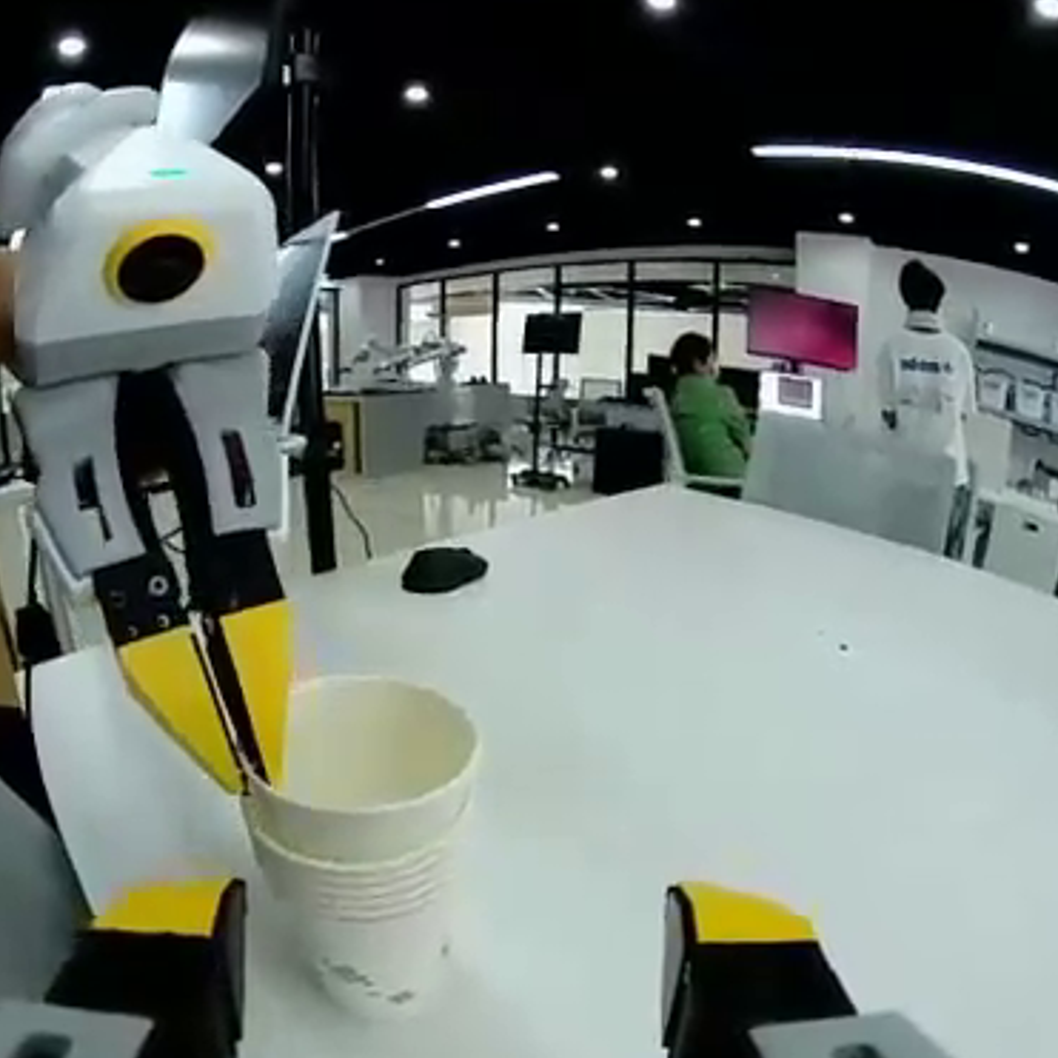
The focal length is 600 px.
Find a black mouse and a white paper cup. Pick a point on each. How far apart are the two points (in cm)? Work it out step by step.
Black mouse: pixel (443, 566), depth: about 64.2 cm
White paper cup: pixel (380, 757), depth: about 20.9 cm
Gap in the image plane: about 9.3 cm
Depth gap = 64.2 - 20.9 = 43.3 cm
Distance = sqrt(gap in the image plane^2 + depth gap^2) = sqrt(9.3^2 + 43.3^2) = 44.3 cm
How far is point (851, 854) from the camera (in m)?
0.263
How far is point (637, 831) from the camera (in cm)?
30.2
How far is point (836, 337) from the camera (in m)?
2.294
